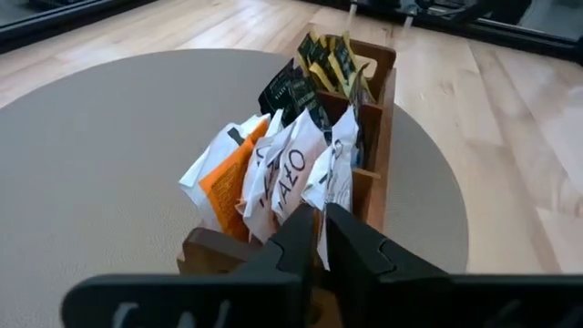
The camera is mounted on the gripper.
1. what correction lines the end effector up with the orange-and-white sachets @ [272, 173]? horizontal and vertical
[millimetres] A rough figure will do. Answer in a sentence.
Move 19mm to the left and 11mm up to align with the orange-and-white sachets @ [272, 173].
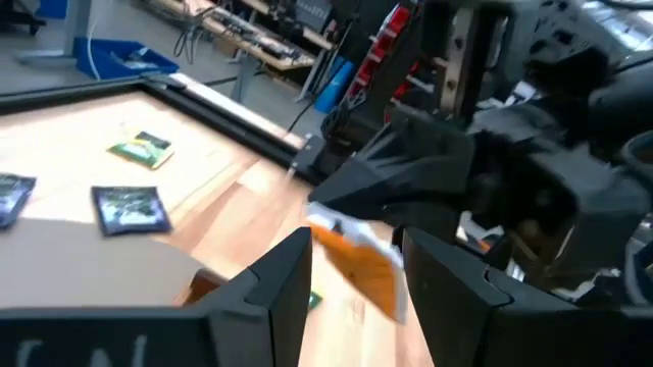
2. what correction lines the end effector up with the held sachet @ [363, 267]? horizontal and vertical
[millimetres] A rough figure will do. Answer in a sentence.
Move 5mm to the right and 27mm down to align with the held sachet @ [363, 267].
